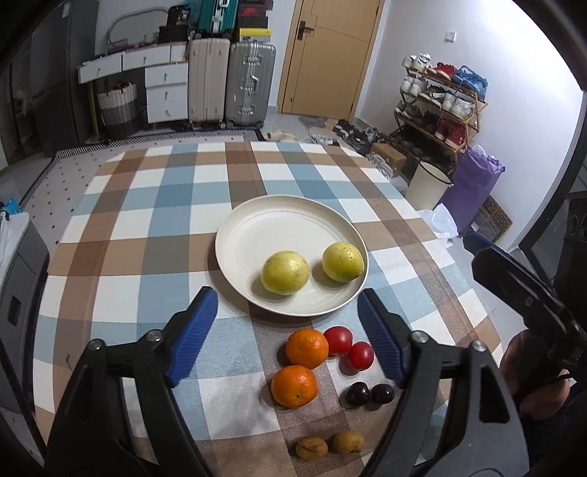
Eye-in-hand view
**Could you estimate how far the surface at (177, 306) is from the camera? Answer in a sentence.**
The distance from the camera to the surface at (177, 306) is 21.8 cm.

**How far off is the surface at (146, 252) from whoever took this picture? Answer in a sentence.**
The surface at (146, 252) has a depth from the camera of 25.8 cm.

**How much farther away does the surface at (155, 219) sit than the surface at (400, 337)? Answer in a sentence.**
The surface at (155, 219) is more remote from the camera than the surface at (400, 337) by 22.9 cm.

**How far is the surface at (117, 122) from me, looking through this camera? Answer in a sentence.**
Measured from the camera, the surface at (117, 122) is 127.2 cm away.

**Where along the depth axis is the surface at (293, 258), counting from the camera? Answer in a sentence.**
Relative to the camera, the surface at (293, 258) sits at a depth of 23.1 cm.

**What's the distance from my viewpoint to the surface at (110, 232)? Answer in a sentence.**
The camera's distance to the surface at (110, 232) comes out to 26.4 cm.

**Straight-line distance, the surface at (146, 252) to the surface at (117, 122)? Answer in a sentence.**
The surface at (146, 252) and the surface at (117, 122) sit about 179.2 cm from each other.

